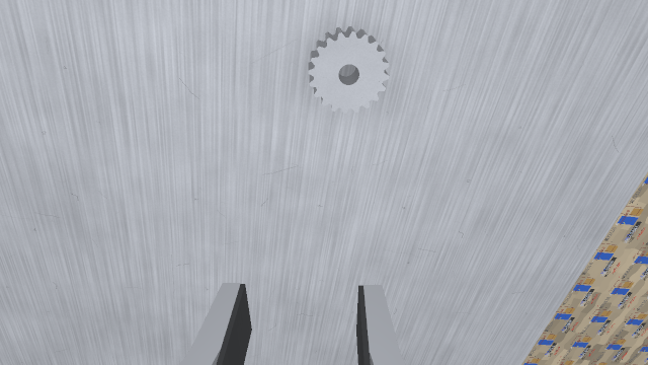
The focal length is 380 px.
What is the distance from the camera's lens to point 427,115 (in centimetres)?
21.6

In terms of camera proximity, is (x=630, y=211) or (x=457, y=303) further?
(x=630, y=211)

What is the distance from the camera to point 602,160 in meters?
0.23

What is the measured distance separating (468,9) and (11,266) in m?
0.33

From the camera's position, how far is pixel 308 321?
0.987 ft

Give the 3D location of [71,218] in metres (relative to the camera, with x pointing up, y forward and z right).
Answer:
(-0.023, 0.243, -0.162)

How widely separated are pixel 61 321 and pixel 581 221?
0.39 m

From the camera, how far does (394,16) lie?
7.44 inches

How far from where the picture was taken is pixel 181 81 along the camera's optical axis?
0.662ft

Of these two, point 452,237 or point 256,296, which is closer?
point 452,237

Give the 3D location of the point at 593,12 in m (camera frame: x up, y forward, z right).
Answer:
(0.086, 0.191, 0.136)

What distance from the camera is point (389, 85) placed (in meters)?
0.21

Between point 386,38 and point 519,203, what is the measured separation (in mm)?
142

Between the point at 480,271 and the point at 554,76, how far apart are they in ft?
0.47

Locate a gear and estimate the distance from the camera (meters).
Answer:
(354,83), 0.189 meters

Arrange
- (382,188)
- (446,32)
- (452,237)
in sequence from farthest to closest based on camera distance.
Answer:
(452,237) → (382,188) → (446,32)

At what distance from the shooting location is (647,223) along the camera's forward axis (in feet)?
4.30

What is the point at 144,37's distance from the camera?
19.0 cm
